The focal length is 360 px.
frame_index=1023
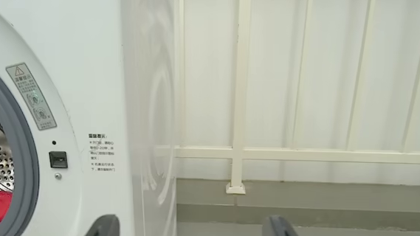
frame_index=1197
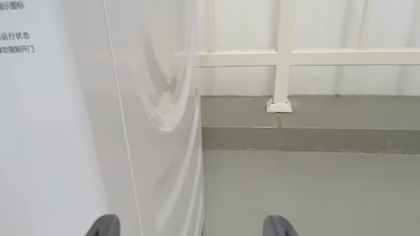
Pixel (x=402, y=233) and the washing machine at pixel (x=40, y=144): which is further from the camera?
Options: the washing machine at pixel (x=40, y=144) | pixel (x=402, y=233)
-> pixel (x=402, y=233)
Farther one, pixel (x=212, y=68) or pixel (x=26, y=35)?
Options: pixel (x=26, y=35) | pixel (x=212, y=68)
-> pixel (x=212, y=68)
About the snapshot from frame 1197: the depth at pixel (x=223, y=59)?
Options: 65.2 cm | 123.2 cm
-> 123.2 cm
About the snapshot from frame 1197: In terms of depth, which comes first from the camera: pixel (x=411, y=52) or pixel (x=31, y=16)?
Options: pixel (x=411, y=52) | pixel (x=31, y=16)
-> pixel (x=31, y=16)
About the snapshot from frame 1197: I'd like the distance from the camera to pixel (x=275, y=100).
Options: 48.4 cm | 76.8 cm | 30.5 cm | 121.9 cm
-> 121.9 cm
